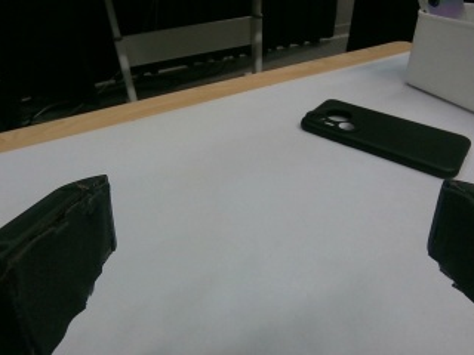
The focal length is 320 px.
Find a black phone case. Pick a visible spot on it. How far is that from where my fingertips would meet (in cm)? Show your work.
Where the fingertips would meet: pixel (268, 199), depth ≈ 11.4 cm
Black phone case: pixel (427, 148), depth ≈ 31.7 cm
Forward = object depth − fingertip depth = 31.7 − 11.4 = 20.3 cm
Right of the fingertips ≈ 17.5 cm
Down from the fingertips ≈ -3.7 cm
Total distance = √(forward² + right² + down²) = √(20.3² + 17.5² + (-3.7)²) = 27.1 cm
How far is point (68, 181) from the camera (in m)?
0.306
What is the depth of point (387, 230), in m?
0.250
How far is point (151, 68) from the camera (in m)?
2.092
